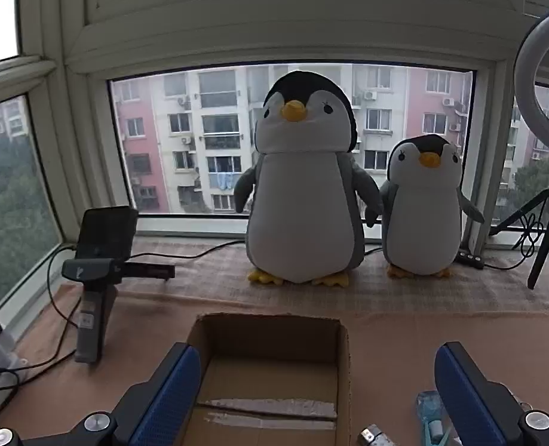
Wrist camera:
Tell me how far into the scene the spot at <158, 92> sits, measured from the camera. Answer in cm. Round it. About 61 centimeters.
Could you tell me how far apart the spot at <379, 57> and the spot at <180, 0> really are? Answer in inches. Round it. It comes to 12 inches.
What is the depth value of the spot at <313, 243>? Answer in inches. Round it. It's about 20 inches away.
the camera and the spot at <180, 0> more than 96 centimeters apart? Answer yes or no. no
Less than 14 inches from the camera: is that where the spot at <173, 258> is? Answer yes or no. no
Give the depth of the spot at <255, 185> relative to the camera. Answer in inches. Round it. Close to 21 inches.
